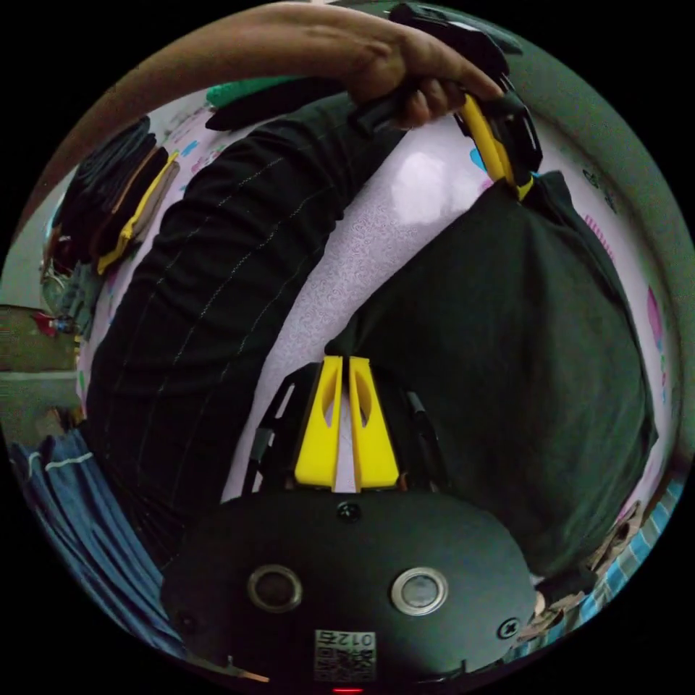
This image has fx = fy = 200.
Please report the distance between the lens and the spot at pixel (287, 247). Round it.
16 cm
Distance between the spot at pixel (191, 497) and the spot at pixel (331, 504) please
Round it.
27 cm
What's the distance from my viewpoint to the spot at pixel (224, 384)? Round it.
17 cm
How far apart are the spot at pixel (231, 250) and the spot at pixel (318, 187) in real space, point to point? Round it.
10 cm
